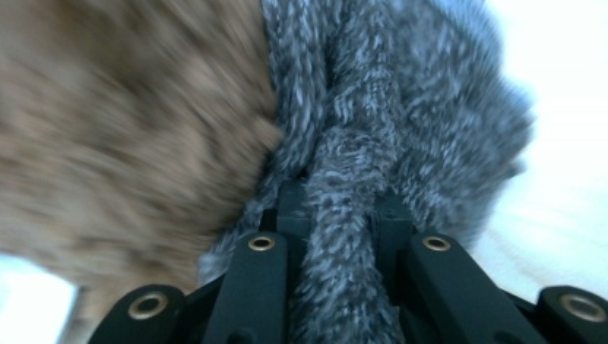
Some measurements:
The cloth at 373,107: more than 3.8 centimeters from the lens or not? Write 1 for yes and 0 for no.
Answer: 1
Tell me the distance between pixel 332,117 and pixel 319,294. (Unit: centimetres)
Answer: 5
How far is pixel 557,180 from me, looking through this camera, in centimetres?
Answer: 13
